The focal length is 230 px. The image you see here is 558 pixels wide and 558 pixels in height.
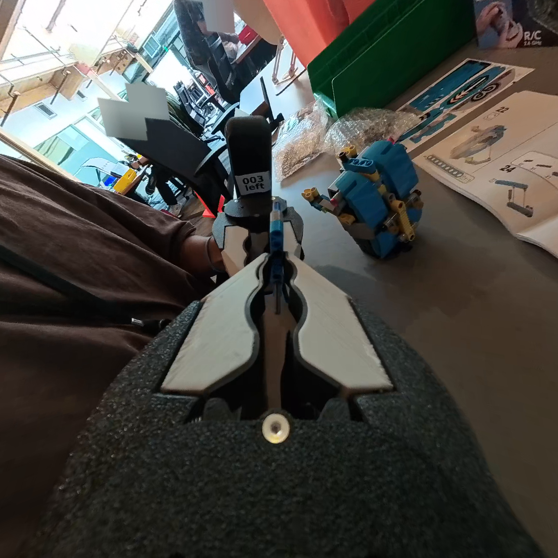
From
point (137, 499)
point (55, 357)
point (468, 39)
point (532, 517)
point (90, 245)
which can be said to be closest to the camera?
point (137, 499)

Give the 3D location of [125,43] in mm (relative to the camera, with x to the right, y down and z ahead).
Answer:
(-3050, -4678, 4649)

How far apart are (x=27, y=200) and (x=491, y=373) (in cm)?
50.6

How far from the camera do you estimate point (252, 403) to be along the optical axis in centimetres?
27.3

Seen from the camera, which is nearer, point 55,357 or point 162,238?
point 55,357

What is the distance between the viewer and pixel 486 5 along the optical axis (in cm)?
32.3

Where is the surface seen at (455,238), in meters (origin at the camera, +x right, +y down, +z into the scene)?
(0.187, -0.043, 0.248)

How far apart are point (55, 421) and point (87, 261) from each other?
178 mm

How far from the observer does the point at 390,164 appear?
0.205m

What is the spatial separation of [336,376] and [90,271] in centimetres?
33.8

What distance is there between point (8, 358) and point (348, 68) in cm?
57.9

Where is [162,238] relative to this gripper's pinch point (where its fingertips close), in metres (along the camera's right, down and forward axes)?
(-0.216, -0.060, 0.284)

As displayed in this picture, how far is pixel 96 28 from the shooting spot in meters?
4.265

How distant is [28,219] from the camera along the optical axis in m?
0.266

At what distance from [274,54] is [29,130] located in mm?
5394

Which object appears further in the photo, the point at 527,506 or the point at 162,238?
the point at 162,238

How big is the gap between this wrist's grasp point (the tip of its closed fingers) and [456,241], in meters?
0.211

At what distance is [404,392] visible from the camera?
0.205 ft

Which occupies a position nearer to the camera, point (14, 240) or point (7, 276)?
point (7, 276)

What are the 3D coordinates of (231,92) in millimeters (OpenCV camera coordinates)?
(-510, -2016, 2527)

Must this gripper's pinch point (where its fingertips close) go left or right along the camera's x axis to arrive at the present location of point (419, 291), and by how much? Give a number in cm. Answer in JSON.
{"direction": "right", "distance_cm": 14.6}

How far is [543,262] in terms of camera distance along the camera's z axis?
0.196 meters

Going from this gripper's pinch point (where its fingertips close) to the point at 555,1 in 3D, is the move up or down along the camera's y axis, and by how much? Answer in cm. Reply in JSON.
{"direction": "up", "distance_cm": 29.9}

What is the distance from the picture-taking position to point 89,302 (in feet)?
0.865

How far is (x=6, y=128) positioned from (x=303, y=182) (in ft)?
23.108

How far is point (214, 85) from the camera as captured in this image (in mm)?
2627

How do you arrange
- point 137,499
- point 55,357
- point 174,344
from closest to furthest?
point 137,499
point 174,344
point 55,357
